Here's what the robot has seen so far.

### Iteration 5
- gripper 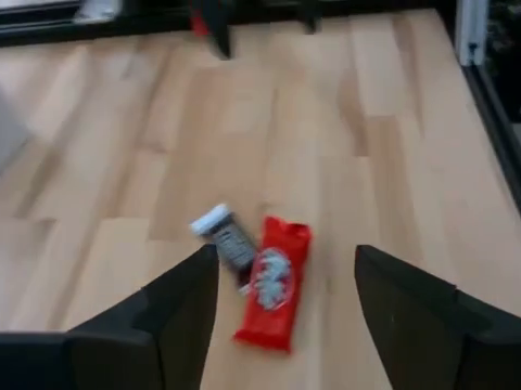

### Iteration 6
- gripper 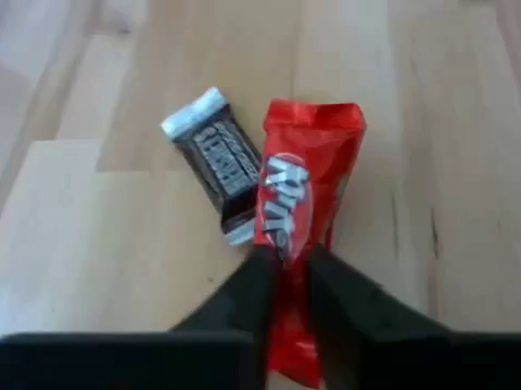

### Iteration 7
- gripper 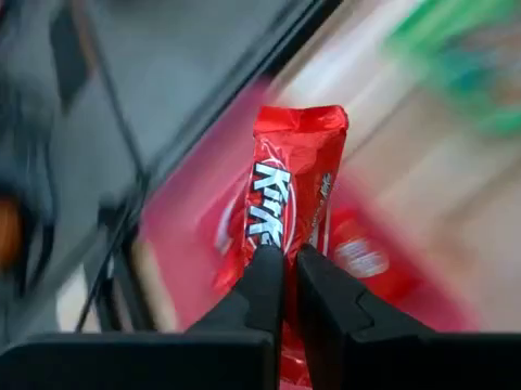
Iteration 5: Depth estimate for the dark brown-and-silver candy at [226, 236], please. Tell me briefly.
0.258 m, roughly.
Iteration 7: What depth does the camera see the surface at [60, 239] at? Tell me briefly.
Its depth is about 2.323 m.

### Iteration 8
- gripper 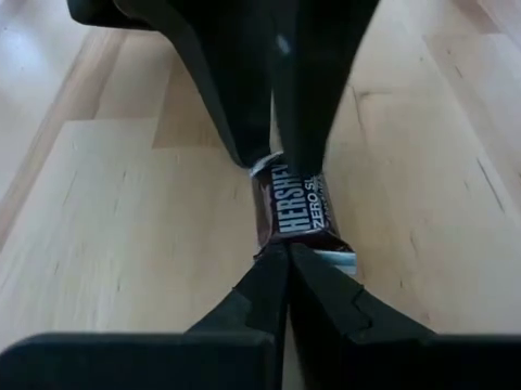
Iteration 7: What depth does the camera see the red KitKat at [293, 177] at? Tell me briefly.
Roughly 0.103 m.
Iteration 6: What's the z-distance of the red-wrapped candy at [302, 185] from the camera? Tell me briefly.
Approximately 0.096 m.
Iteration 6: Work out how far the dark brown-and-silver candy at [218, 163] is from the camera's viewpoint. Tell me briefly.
I'd estimate 0.125 m.
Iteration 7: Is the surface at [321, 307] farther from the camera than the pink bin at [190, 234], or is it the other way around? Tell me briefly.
The more distant is the pink bin at [190, 234].
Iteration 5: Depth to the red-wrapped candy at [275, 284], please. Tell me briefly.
About 0.225 m from the camera.
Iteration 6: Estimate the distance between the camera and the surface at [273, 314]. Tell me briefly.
Maybe 0.092 m.
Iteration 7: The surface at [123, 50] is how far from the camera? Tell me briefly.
It's 2.473 m away.
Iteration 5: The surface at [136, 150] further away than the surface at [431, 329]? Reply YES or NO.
YES
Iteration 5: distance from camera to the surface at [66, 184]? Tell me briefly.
0.318 m from the camera.
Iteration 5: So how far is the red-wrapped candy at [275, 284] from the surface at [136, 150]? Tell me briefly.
Close to 0.193 m.
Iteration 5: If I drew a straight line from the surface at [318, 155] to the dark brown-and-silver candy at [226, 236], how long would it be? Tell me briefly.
About 0.107 m apart.
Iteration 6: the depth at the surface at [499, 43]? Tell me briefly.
Its depth is about 0.132 m.
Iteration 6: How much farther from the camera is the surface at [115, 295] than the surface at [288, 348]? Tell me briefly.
Depth difference is 0.032 m.
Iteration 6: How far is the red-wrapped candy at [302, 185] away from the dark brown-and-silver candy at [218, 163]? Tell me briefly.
I'd say 0.040 m.
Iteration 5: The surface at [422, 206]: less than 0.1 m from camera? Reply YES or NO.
NO
